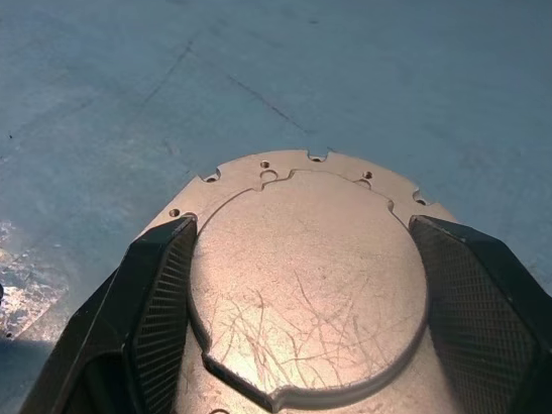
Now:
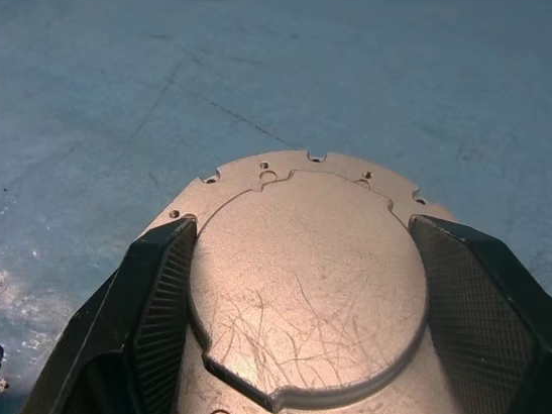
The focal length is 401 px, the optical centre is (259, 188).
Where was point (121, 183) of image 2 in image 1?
[133, 145]
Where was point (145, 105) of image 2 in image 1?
[161, 70]
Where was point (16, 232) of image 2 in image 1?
[22, 182]
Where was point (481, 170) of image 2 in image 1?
[484, 179]
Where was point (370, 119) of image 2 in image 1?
[384, 116]
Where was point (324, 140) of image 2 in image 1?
[338, 131]
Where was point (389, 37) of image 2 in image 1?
[406, 38]
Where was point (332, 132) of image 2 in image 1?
[346, 124]
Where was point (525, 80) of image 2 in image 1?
[530, 99]
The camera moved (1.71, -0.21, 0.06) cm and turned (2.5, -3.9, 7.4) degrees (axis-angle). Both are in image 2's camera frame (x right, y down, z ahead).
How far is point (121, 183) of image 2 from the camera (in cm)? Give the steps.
Match in image 1: (133, 145)
Lens distortion: small
With the camera's turn undone = (133, 145) rotated by (-2.5, 3.9, -7.4) degrees = (159, 178)
Disparity in x = 159 - 121 = 38 px
Pixels from centre = 159 - 259 = -100 px
Depth = (focal length * move right - pixels from centre * move ahead) / disparity = (401 * 1.71 - (-100) * 0.06) / 38 = (685.71 - (-6)) / 38 = 691.71 / 38 = 18.2 cm
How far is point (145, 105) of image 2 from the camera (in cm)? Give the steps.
Match in image 1: (161, 70)
Lens distortion: small
With the camera's turn undone = (161, 70) rotated by (-2.5, 3.9, -7.4) degrees = (178, 102)
Disparity in x = 178 - 145 = 33 px
Pixels from centre = 178 - 259 = -81 px
Depth = (focal length * move right - pixels from centre * move ahead) / disparity = (401 * 1.71 - (-81) * 0.06) / 33 = (685.71 - (-4.86)) / 33 = 690.57 / 33 = 20.9 cm
